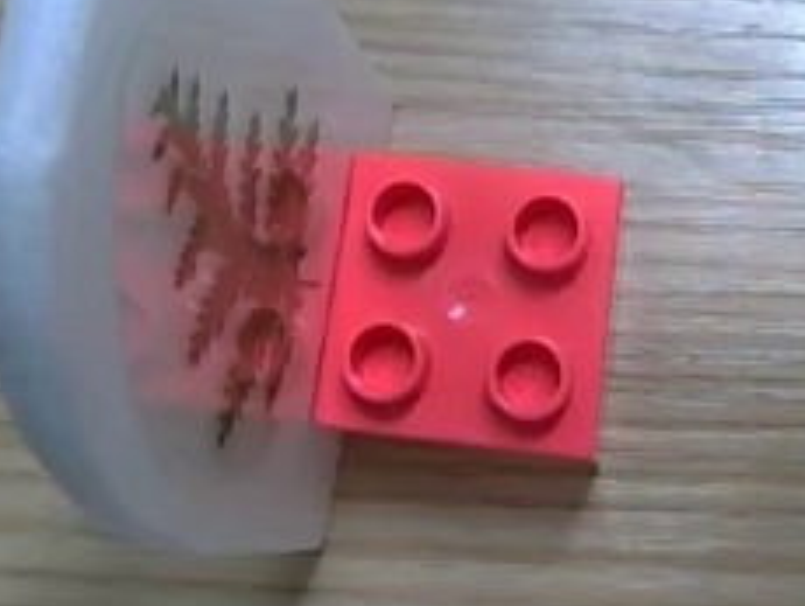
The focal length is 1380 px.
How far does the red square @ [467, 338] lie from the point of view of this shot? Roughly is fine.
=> 6 inches.
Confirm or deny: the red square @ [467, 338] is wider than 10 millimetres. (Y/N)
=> Y.
